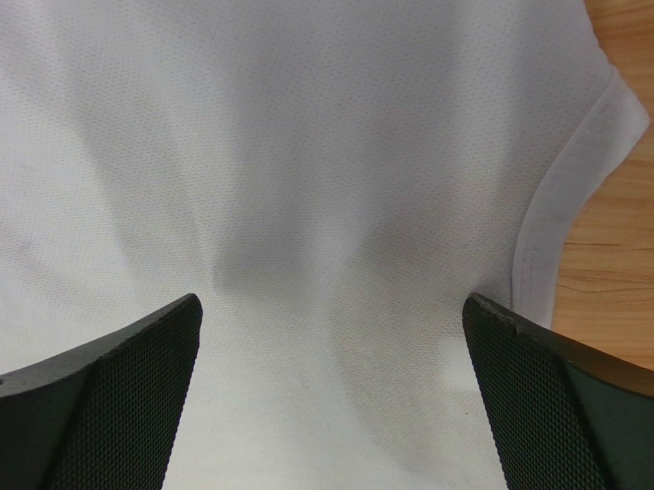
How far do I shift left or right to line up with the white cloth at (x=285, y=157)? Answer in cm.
Left 1.5 cm.
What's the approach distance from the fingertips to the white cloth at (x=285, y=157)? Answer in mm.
26 mm.
